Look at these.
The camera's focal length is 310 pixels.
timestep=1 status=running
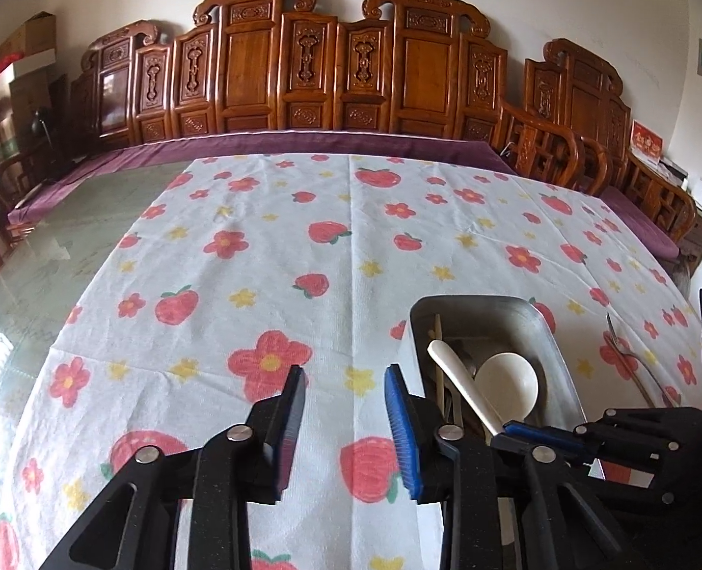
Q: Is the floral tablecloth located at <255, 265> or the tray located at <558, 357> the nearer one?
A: The tray.
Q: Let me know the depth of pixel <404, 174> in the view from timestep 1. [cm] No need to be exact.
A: Approximately 54 centimeters.
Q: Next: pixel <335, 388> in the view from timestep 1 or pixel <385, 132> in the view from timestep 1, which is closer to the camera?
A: Pixel <335, 388> in the view from timestep 1.
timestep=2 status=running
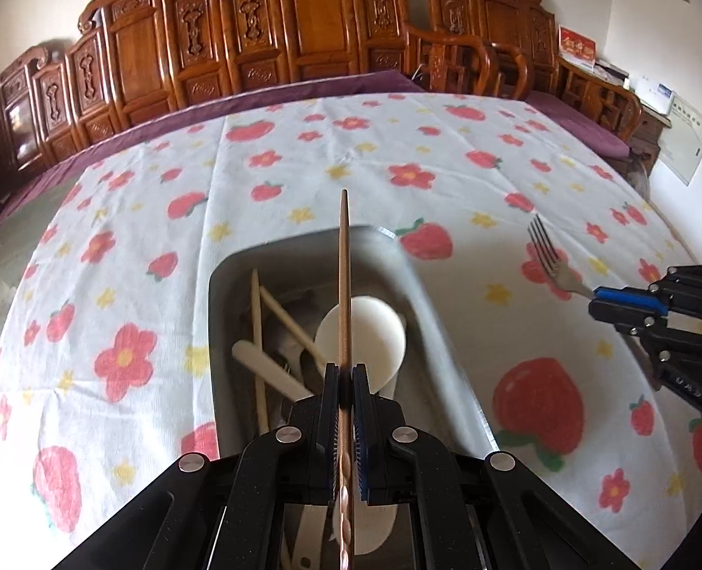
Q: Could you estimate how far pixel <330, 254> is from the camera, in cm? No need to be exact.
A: Approximately 22 centimeters.
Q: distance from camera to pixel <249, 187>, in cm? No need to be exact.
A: Approximately 33 centimeters.
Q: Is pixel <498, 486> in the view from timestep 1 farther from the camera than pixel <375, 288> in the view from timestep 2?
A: No.
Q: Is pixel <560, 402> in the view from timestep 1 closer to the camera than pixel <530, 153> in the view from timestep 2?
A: Yes.
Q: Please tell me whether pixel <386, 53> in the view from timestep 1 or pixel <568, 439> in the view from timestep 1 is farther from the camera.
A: Pixel <386, 53> in the view from timestep 1.
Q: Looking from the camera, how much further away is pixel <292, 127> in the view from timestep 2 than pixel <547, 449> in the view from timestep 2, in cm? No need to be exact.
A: Approximately 28 centimeters.
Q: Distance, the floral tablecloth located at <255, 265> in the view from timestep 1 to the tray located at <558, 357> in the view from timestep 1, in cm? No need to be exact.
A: Approximately 31 centimeters.
